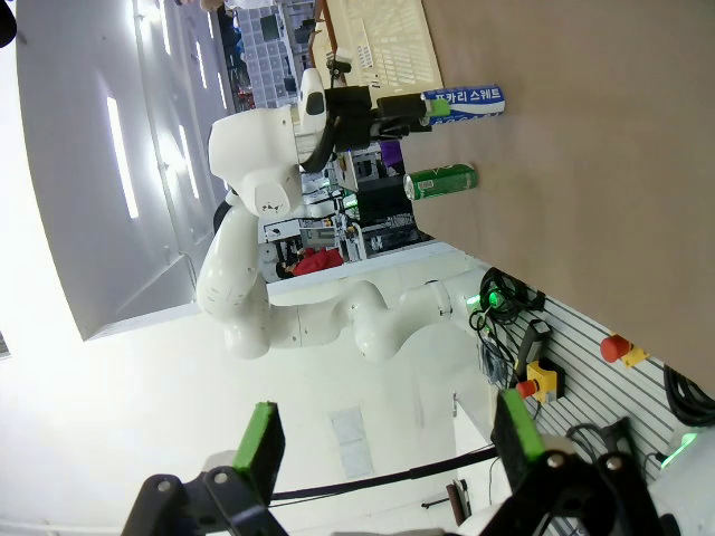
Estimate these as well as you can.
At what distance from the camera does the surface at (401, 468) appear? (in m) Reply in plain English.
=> The camera is 2.43 meters from the surface at (401, 468).
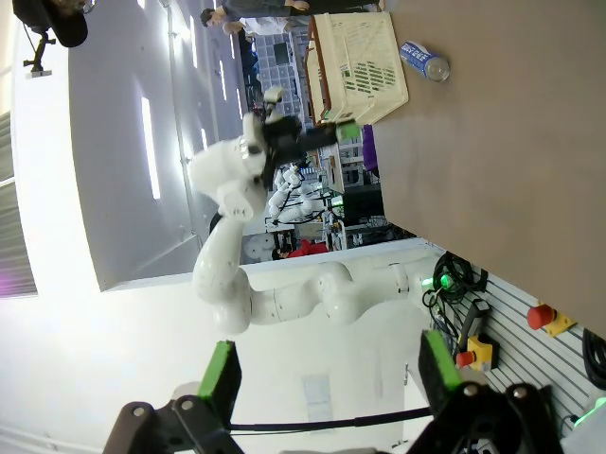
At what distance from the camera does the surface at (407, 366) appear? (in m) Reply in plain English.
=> The camera is 1.17 meters from the surface at (407, 366).
